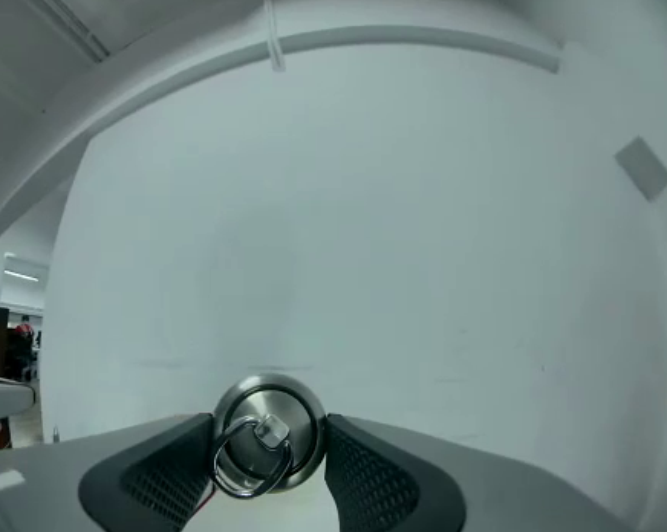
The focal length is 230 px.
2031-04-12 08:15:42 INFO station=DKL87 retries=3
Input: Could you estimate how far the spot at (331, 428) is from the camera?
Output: About 8.2 centimeters
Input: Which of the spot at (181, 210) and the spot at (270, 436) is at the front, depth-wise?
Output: The spot at (270, 436)
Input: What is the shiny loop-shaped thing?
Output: It is a metal ring attached to a round metal lid or cap.
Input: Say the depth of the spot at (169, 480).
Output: About 4.2 centimeters
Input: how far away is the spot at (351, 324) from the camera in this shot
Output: About 42.2 centimeters
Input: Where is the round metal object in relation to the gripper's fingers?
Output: It is between the two gripper fingers.
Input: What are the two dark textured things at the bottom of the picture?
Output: They are the gripper's finger pads.
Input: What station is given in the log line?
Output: DKL87
